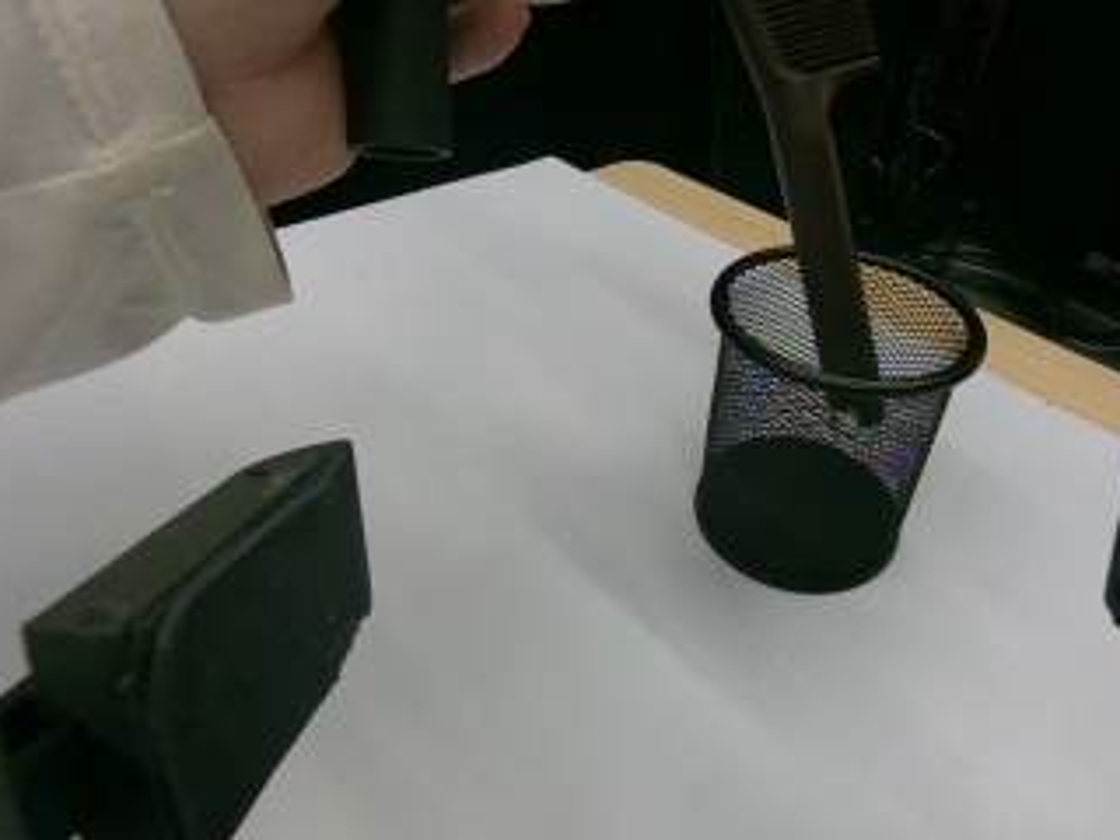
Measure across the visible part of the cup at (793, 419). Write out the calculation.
Actual size ~ 7.3 cm
Edges: (712, 413), (935, 432)
Size in pixels = sqrt((935 - 712)**2 + (432 - 413)**2) = 224 px
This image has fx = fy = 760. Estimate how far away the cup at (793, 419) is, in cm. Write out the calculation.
Distance = focal length * actual size / size in pixels = 760 * 7.3 / 224 = 24.8 cm
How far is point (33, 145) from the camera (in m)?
0.13
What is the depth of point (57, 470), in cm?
30.1
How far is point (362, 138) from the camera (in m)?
0.17
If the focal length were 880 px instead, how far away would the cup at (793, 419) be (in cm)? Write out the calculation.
Distance = focal length * actual size / size in pixels = 880 * 7.3 / 224 = 28.7 cm
